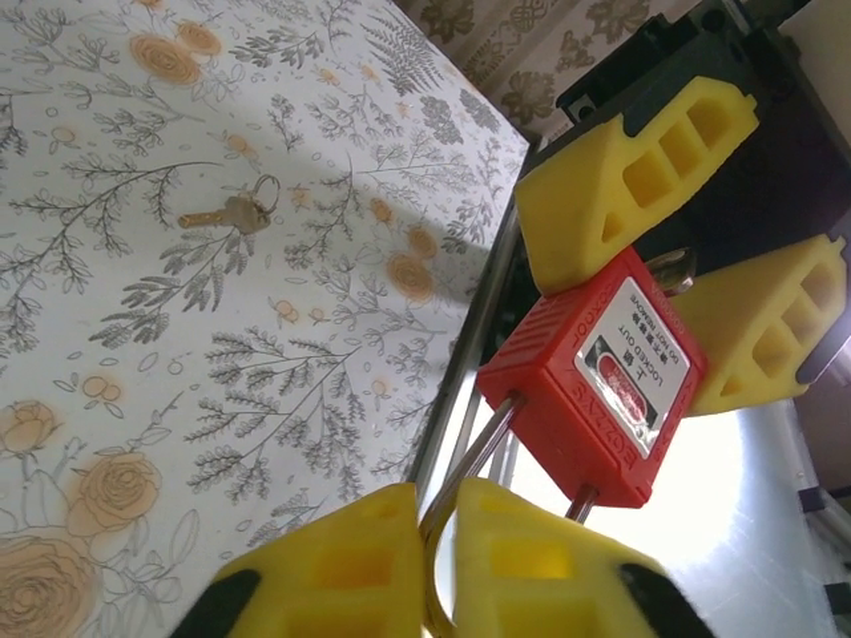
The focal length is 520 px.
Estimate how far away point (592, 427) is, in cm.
9.6
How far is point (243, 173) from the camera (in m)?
0.311
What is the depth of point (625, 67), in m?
0.157
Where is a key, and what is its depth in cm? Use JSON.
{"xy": [241, 213], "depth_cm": 29.3}
